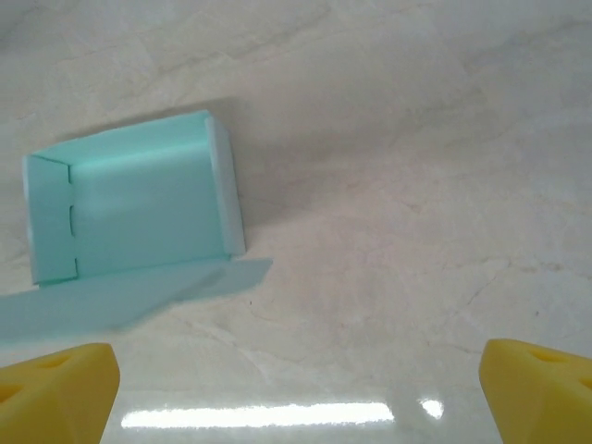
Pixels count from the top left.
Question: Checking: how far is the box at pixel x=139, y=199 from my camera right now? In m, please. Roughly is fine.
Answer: Around 0.30 metres.

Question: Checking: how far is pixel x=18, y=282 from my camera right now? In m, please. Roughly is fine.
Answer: Around 0.31 metres.

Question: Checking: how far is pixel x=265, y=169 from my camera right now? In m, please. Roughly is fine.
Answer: Around 0.29 metres.

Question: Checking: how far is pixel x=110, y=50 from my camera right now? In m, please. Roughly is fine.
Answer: Around 0.32 metres.

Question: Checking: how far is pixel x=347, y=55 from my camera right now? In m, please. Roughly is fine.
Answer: Around 0.30 metres.

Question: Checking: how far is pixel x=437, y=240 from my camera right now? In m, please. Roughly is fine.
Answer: Around 0.28 metres.

